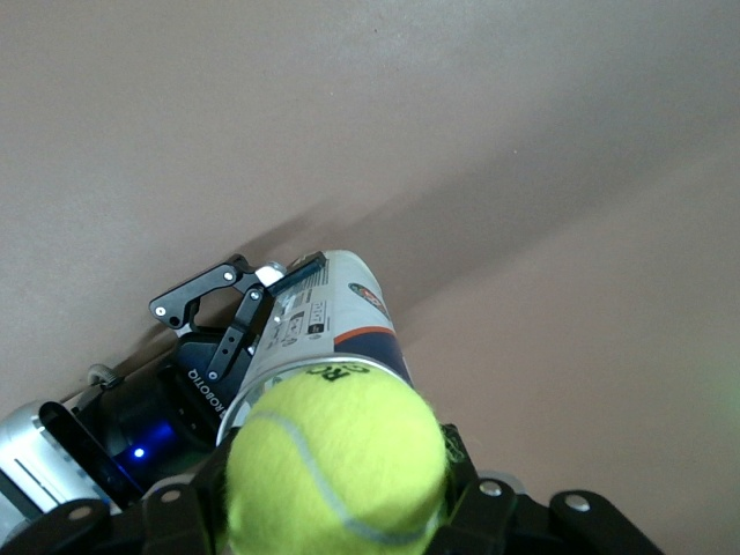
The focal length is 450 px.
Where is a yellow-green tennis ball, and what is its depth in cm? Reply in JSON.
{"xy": [338, 463], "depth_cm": 10.6}
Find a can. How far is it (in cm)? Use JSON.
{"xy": [332, 318], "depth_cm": 18.9}
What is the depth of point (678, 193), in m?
0.367
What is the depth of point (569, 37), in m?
0.322
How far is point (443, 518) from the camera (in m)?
0.115
